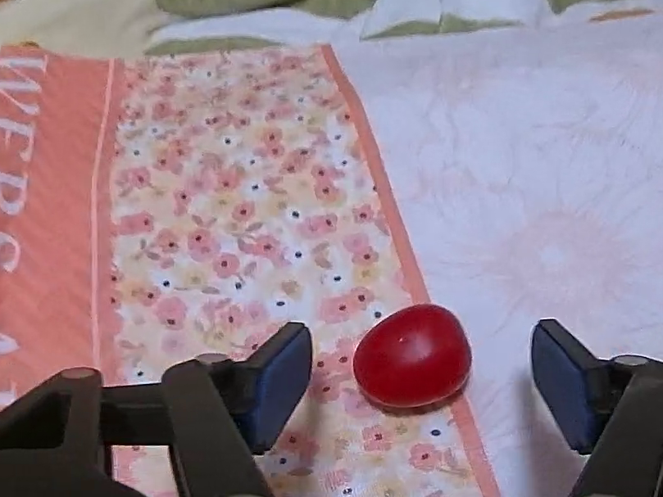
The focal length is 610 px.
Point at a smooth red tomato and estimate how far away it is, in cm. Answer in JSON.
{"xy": [412, 357], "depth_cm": 17.3}
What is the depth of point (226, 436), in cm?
7.9
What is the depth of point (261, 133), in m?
0.244
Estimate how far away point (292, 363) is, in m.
0.132
